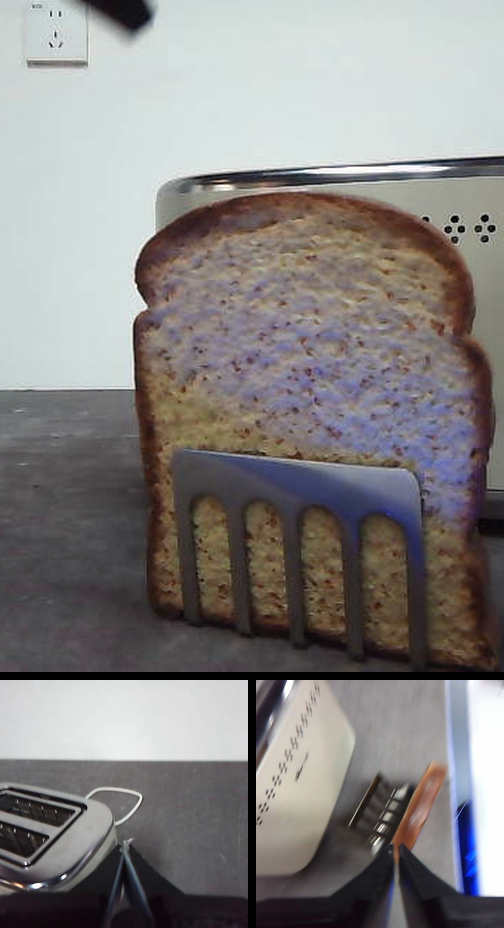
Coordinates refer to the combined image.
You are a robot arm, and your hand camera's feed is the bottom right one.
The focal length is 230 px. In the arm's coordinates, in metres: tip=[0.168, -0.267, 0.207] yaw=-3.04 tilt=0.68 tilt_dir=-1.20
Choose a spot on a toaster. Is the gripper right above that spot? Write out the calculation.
Toaster: at (288, 794)
Where the gripper would land: (429, 870)
Offset right in the picture: about -0.124 m
Offset up in the picture: about 0.070 m
Picture right, in the arm's axes = (cos(yaw), sin(yaw)) = (cos(-3.04), sin(-3.04)) = (-0.995, -0.101)
Picture up, in the arm's axes = (-sin(yaw), cos(yaw)) = (0.101, -0.995)
Move = offset right * picture right + offset up * picture up = -0.124 * (-0.995, -0.101) + 0.070 * (0.101, -0.995) = (0.130, -0.057) m
Target = tip + move = (0.168, -0.267) + (0.130, -0.057) = (0.298, -0.324) m
Length of the move = sqrt(0.130^2 + (-0.057)^2) = 0.142 m
Lined up (within 0.02 m)? 0.142 >= 0.02, so no
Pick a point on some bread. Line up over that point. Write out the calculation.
Bread: at (422, 806)
Where the gripper would land: (429, 870)
Offset right in the picture: about 0.009 m (measured parallel to the ground, though from here the point appears left of the landing spot)
Offset up in the picture: about 0.044 m
Picture right, in the arm's axes = (cos(yaw), sin(yaw)) = (cos(-3.04), sin(-3.04)) = (-0.995, -0.101)
Picture up, in the arm's axes = (-sin(yaw), cos(yaw)) = (0.101, -0.995)
Move = offset right * picture right + offset up * picture up = 0.009 * (-0.995, -0.101) + 0.044 * (0.101, -0.995) = (-0.005, -0.045) m
Target = tip + move = (0.168, -0.267) + (-0.005, -0.045) = (0.163, -0.312) m
Length of the move = sqrt((-0.005)^2 + (-0.045)^2) = 0.045 m
Lined up already (within 0.02 m)? 0.045 >= 0.02, so no
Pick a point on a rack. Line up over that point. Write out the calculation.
Rack: at (379, 815)
Where the gripper would land: (429, 870)
Offset right in the picture: about -0.069 m
Offset up in the picture: about 0.077 m
Picture right, in the arm's axes = (cos(yaw), sin(yaw)) = (cos(-3.04), sin(-3.04)) = (-0.995, -0.101)
Picture up, in the arm's axes = (-sin(yaw), cos(yaw)) = (0.101, -0.995)
Move = offset right * picture right + offset up * picture up = -0.069 * (-0.995, -0.101) + 0.077 * (0.101, -0.995) = (0.076, -0.070) m
Target = tip + move = (0.168, -0.267) + (0.076, -0.070) = (0.244, -0.337) m
Length of the move = sqrt(0.076^2 + (-0.070)^2) = 0.103 m
Lined up already (within 0.02 m)? 0.103 >= 0.02, so no
